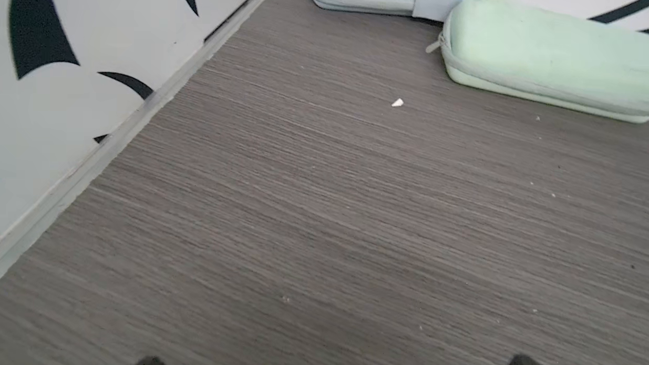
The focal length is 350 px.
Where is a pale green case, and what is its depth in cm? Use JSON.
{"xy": [516, 49], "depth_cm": 27.2}
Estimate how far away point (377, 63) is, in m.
0.321
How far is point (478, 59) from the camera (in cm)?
27.7
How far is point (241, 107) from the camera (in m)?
0.279
